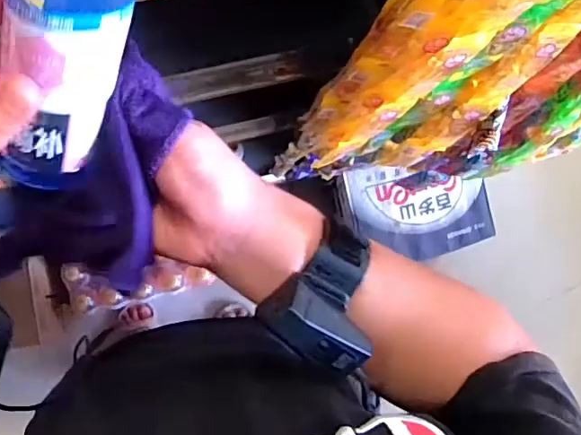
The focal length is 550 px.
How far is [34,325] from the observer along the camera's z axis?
0.998 metres

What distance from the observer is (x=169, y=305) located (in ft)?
4.403

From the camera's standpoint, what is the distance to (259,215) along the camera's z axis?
1.033ft

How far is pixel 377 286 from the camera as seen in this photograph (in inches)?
13.01

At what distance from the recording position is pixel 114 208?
292 mm

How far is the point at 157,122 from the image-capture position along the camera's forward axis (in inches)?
11.14

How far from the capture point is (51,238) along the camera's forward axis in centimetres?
30.9
